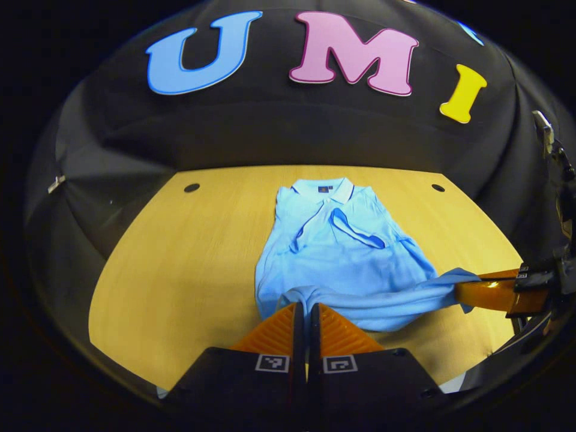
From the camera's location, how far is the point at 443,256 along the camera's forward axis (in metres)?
0.284

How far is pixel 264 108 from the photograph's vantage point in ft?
1.414

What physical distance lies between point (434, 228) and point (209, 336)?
49.9 cm

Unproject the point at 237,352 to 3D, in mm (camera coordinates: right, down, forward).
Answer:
(-25, 69, 63)

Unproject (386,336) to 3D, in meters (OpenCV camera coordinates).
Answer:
(0.125, 0.184, 0.183)

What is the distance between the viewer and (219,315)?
230mm

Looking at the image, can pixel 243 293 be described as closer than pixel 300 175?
Yes

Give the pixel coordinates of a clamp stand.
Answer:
[571,210]

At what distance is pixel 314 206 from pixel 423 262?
0.265 m

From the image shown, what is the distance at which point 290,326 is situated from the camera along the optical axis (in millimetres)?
97

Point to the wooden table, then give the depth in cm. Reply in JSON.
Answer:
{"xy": [184, 264], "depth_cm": 30.2}

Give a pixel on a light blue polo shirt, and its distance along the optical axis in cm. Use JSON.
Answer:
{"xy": [340, 246], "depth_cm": 32.3}

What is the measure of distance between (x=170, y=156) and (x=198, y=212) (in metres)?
0.307

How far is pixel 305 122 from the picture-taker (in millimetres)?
469

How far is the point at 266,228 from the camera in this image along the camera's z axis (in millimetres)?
374

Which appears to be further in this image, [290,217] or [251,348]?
[290,217]

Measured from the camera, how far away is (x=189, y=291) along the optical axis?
0.259 m

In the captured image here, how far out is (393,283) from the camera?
251 millimetres

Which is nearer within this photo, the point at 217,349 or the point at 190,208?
the point at 217,349

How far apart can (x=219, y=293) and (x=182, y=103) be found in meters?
0.531
